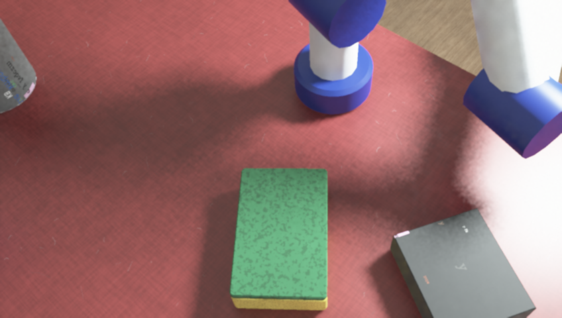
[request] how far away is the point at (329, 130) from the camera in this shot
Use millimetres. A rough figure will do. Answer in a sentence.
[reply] I'd estimate 526 mm.
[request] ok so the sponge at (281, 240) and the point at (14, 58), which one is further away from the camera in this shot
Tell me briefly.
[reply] The point at (14, 58).
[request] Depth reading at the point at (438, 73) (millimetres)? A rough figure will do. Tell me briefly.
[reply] About 556 mm.
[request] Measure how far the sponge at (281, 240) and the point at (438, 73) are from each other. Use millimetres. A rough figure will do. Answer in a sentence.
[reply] That's roughly 251 mm.
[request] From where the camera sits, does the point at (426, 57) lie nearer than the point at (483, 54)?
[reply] no
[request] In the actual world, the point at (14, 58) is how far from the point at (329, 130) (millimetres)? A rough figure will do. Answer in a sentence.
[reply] It's about 316 mm.
